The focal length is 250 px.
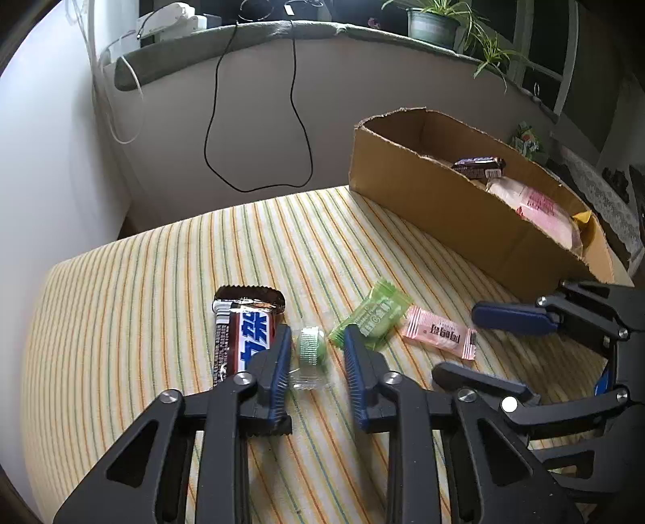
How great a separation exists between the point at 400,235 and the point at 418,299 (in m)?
0.059

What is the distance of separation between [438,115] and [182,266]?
326mm

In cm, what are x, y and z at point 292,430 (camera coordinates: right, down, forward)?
(-1.2, 7.6, 9.8)

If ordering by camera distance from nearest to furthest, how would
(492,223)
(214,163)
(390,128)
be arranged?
(492,223) < (390,128) < (214,163)

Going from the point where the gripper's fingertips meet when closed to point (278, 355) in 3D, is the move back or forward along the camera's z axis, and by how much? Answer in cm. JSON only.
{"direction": "back", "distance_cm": 3.7}

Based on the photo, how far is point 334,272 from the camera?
158 mm

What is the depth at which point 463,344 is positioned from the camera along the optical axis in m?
0.125

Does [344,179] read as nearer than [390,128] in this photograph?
No

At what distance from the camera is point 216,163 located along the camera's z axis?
432mm

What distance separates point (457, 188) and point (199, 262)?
0.597ft

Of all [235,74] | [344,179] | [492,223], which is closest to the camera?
[492,223]

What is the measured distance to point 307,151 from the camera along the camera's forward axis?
1.633ft

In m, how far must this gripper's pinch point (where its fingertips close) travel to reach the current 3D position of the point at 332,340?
0.009

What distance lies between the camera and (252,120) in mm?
398

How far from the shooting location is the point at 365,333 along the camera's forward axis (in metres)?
0.127

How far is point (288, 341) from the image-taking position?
0.107 metres

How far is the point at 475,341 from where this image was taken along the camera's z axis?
12.7cm

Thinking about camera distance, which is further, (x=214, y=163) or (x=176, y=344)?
(x=214, y=163)

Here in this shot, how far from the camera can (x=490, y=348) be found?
125 millimetres

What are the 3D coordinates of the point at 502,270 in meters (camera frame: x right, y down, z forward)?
(0.137, 0.001, 0.148)

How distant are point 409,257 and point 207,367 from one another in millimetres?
149

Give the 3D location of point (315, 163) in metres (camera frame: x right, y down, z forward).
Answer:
(-0.007, -0.239, 0.528)

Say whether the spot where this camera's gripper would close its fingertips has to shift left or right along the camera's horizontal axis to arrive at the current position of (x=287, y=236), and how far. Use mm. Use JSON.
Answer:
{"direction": "left", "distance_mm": 22}

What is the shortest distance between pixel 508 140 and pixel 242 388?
3.435 ft

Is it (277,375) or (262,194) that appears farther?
(262,194)

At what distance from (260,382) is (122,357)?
0.106 meters

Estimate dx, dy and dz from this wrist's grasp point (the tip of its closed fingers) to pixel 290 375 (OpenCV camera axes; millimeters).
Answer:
(-13, 18, -17)
